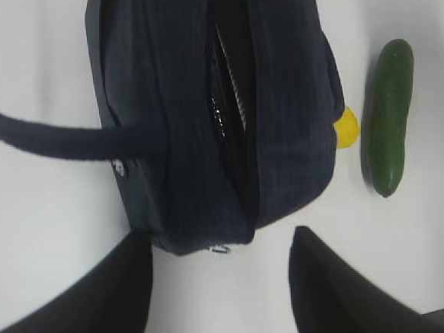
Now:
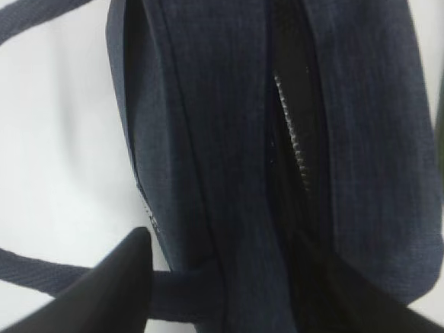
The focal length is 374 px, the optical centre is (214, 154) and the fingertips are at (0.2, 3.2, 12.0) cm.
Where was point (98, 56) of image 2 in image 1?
[76, 38]
